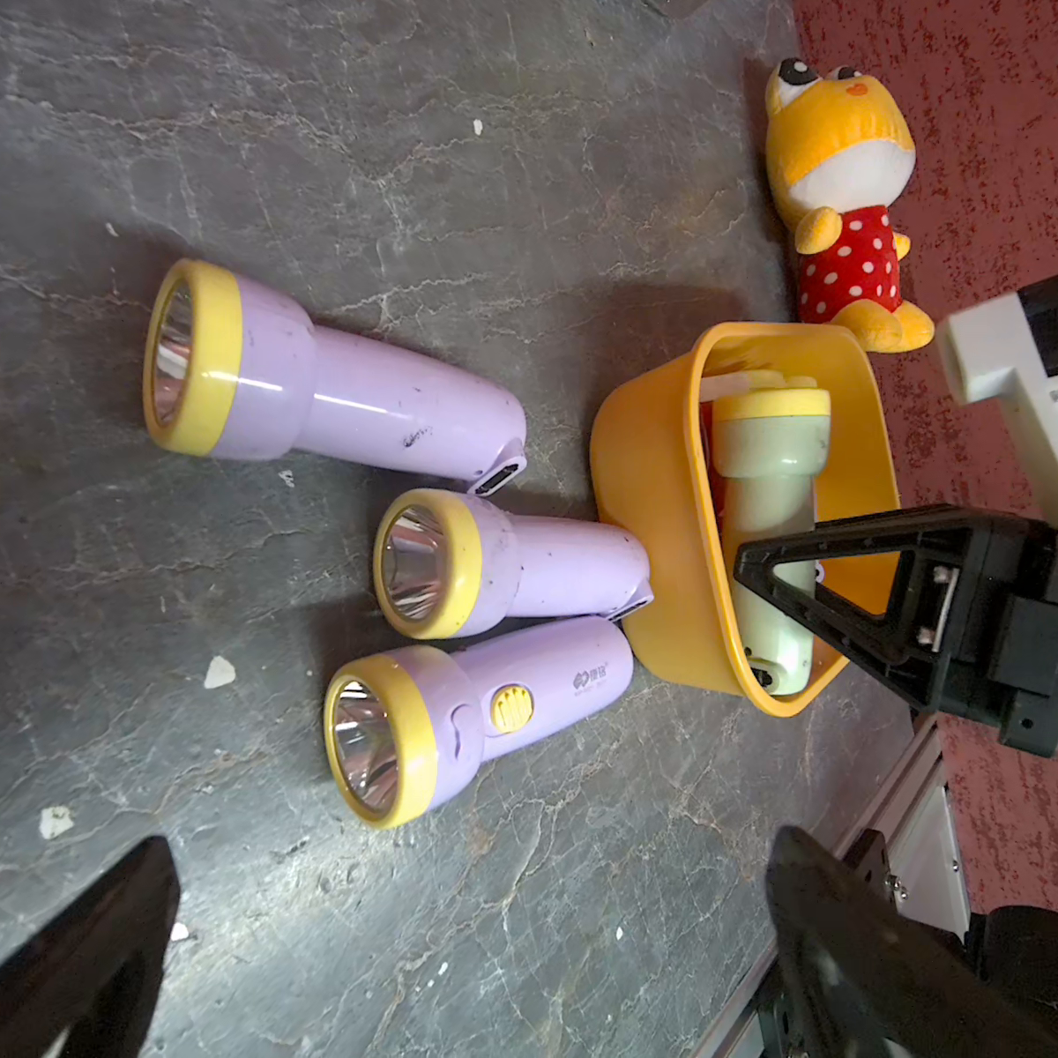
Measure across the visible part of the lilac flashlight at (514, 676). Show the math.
Actual size ≈ 11.7 cm
Endpoints: (330, 765), (617, 627)
Size in the image = √((617 − 330)² + (765 − 627)²) = 318 px
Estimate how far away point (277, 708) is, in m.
0.182
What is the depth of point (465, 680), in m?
0.180
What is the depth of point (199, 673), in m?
0.169
